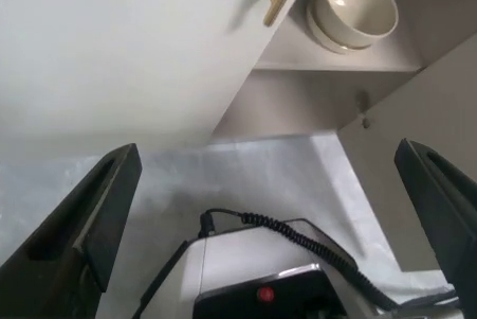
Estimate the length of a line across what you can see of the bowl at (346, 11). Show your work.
Real size ≈ 14.7 cm
Edge pixels: (314, 11), (397, 11)
Size in pixels = 397 - 314 = 83 px
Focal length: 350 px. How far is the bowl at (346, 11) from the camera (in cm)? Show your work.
Distance = focal length * real size / size in pixels = 350 * 14.7 / 83 = 62.0 cm
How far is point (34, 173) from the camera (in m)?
0.747
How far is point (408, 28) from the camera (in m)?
0.690
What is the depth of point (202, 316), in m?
0.566
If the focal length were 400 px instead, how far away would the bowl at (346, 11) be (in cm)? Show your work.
Distance = focal length * real size / size in pixels = 400 * 14.7 / 83 = 70.8 cm
